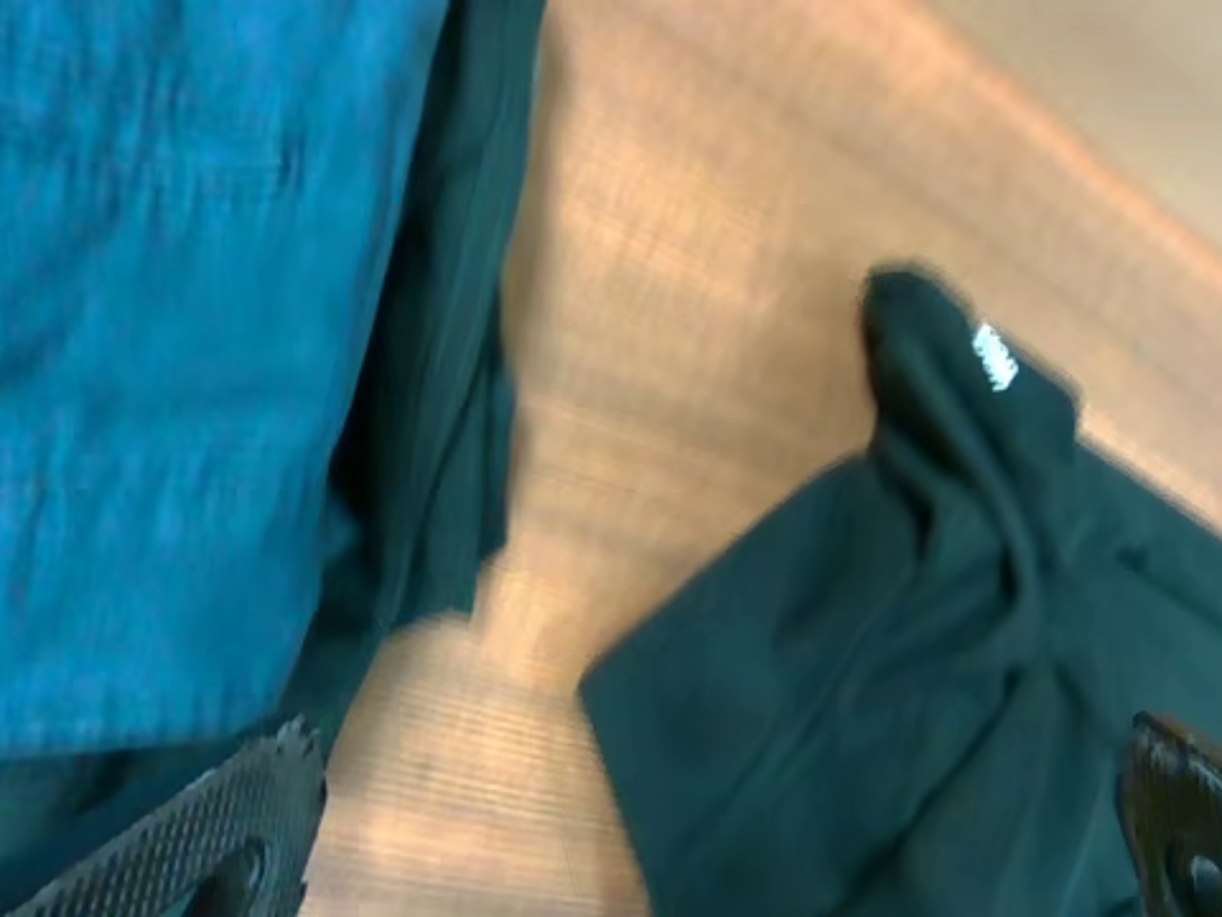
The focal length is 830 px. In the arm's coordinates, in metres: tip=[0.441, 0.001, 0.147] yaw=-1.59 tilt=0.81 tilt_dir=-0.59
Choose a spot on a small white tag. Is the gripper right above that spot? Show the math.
Small white tag: pixel (999, 360)
Spot straight below the gripper: (442, 673)
Gap right in the image ≈ 0.167 m
Gap up in the image ≈ 0.104 m
Image right, in the arm's axes = (cos(yaw), sin(yaw)) = (cos(-1.59), sin(-1.59)) = (-0.019, -1.000)
Image up, in the arm's axes = (-sin(yaw), cos(yaw)) = (1.000, -0.019)
Move = gap right * image right + gap up * image up = 0.167 * (-0.019, -1.000) + 0.104 * (1.000, -0.019) = (0.101, -0.169) m
New position = tip + move = (0.441, 0.001) + (0.101, -0.169) = (0.542, -0.168) m
Length of the move = sqrt(0.101^2 + (-0.169)^2) = 0.197 m
Lined up (within 0.02 m)? 0.197 >= 0.02, so no
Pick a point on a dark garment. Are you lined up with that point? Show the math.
Dark garment: pixel (864, 709)
Spot straight below the gripper: (442, 673)
Gap right in the image ≈ 0.131 m
Gap up in the image ≈ -0.013 m
Image right, in the arm's axes = (cos(yaw), sin(yaw)) = (cos(-1.59), sin(-1.59)) = (-0.019, -1.000)
Image up, in the arm's axes = (-sin(yaw), cos(yaw)) = (1.000, -0.019)
Move = gap right * image right + gap up * image up = 0.131 * (-0.019, -1.000) + (-0.013) * (1.000, -0.019) = (-0.015, -0.131) m
New position = tip + move = (0.441, 0.001) + (-0.015, -0.131) = (0.426, -0.130) m
Length of the move = sqrt((-0.015)^2 + (-0.131)^2) = 0.132 m
Lined up (within 0.02 m)? 0.132 >= 0.02, so no
